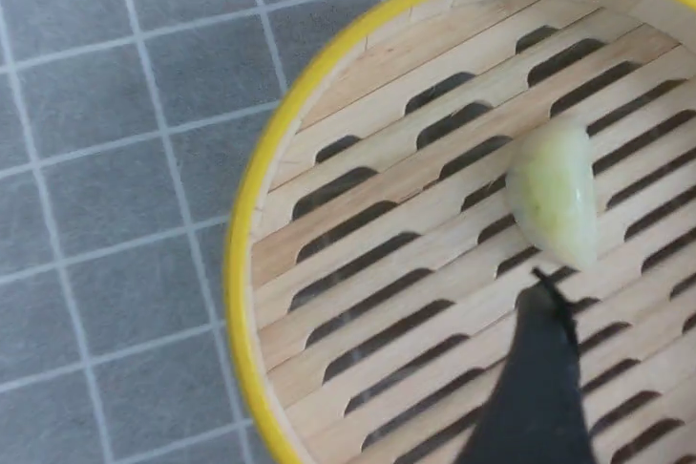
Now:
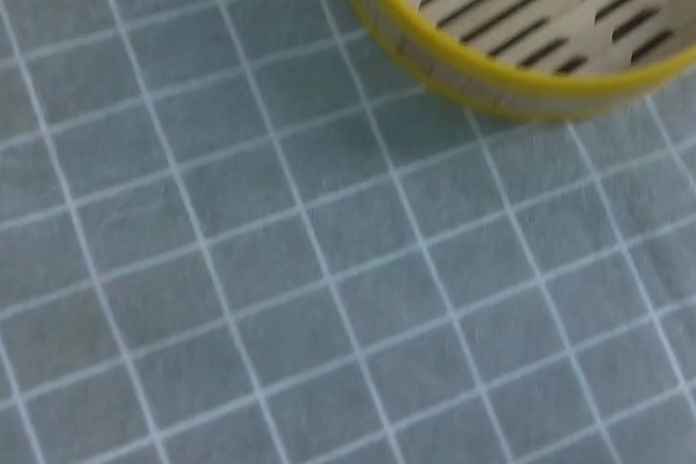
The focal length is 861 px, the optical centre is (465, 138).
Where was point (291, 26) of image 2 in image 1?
[175, 399]
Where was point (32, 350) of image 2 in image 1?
out of view
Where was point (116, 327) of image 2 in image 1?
out of view
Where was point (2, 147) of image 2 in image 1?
out of view
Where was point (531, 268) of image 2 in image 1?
out of view
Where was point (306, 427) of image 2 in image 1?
out of view
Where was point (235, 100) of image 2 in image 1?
out of view
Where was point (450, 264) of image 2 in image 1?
out of view
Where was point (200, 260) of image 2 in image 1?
out of view
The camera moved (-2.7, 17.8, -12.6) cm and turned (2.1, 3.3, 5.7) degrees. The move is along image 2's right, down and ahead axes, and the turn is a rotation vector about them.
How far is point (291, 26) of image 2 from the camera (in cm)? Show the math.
Same point in image 1: (175, 399)
Lens distortion: small
Corrected for the turn = (175, 399) rotated by (-2.1, -3.3, -5.7) degrees = (145, 471)
Shift in y = 471 - 26 = 445 px
Pixels from centre = 471 - 138 = 333 px
Depth = (focal length * move down - pixels from centre * move ahead) / shift = (861 * 17.8 - 333 * (-12.6)) / 445 = (15325.8 - (-4195.8)) / 445 = 19521.6 / 445 = 43.9 cm
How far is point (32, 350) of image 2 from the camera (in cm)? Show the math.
Same point in image 1: out of view, so can't triangulate
Estimated depth ≈ 38.5 cm
